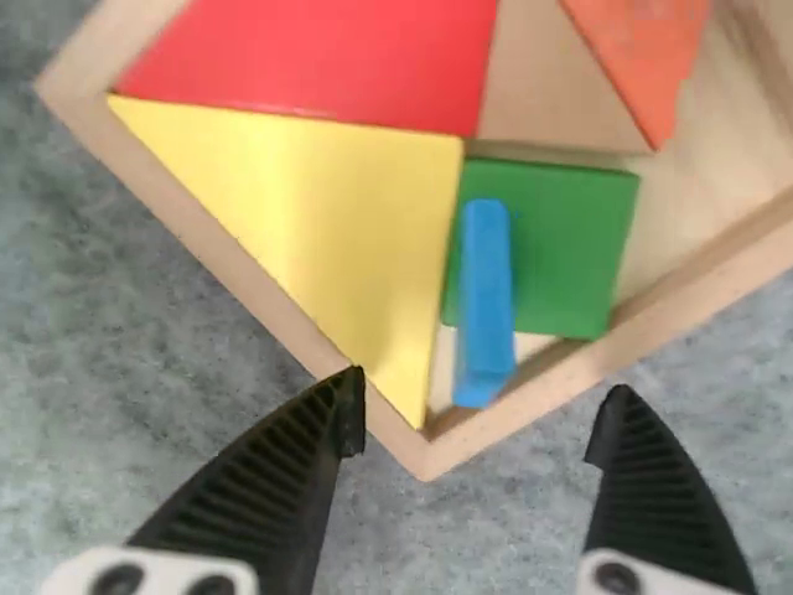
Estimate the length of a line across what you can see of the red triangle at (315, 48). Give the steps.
Actual size ≈ 5.8 cm
Edge pixels: (165, 31), (486, 69)
Size in the image = sqrt((486 - 165)^2 + (69 - 31)^2) = 323 px
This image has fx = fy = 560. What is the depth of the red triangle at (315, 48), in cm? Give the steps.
Distance = focal length * actual size / size in the image = 560 * 5.8 / 323 = 10.1 cm
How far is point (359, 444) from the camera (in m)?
0.119
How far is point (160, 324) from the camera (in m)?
0.137
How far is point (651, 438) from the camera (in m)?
0.100
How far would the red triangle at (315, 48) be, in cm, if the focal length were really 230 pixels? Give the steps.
Distance = focal length * actual size / size in the image = 230 * 5.8 / 323 = 4.1 cm
